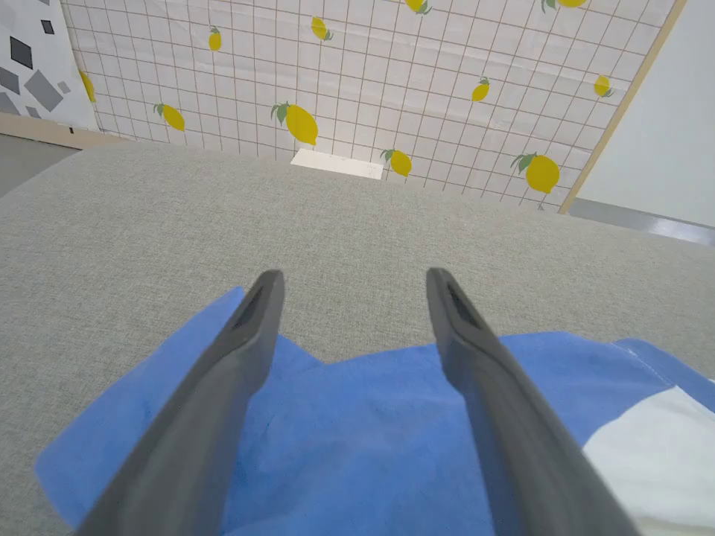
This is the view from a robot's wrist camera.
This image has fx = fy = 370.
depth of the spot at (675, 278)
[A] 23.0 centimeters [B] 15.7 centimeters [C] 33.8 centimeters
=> [C] 33.8 centimeters
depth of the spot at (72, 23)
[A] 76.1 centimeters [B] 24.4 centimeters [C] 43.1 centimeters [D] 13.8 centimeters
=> [A] 76.1 centimeters
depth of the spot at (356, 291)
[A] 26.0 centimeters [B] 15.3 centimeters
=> [A] 26.0 centimeters
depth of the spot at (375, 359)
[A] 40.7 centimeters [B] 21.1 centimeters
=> [B] 21.1 centimeters
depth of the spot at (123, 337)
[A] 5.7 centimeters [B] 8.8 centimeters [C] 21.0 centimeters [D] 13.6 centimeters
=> [C] 21.0 centimeters
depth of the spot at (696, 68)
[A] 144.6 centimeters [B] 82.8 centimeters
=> [B] 82.8 centimeters
